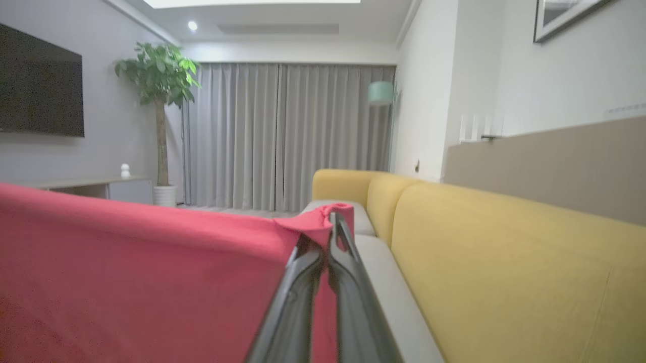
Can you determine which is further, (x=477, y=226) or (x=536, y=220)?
(x=477, y=226)

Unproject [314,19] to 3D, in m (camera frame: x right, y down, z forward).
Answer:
(-0.099, -2.088, 2.804)

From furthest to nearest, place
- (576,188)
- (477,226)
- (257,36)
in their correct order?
1. (257,36)
2. (576,188)
3. (477,226)

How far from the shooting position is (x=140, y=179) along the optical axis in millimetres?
2442

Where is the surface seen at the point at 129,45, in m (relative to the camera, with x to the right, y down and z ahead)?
(-2.120, -1.717, 2.623)

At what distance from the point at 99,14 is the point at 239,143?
187.9 cm

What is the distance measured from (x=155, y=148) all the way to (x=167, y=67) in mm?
1012

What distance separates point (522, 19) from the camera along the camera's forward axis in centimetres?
122.2

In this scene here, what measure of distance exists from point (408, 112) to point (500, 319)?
2.376m

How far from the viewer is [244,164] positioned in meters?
3.565

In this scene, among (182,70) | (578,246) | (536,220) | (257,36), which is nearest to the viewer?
(578,246)

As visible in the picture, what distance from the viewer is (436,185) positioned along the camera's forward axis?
110.3 cm

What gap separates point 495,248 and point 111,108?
3.356 m

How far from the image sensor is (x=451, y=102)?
1.463 meters

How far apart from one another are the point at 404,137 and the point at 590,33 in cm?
173.9

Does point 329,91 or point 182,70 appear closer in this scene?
point 182,70

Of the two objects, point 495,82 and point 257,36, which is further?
point 257,36

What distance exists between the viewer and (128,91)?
2.646 meters

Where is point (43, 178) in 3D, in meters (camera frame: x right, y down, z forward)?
(-2.248, -0.186, 1.887)

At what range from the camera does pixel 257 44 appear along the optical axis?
10.781 feet

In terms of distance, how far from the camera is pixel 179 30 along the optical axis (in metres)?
3.143

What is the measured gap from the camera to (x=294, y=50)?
3255 millimetres

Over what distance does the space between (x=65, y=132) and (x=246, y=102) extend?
1998 mm
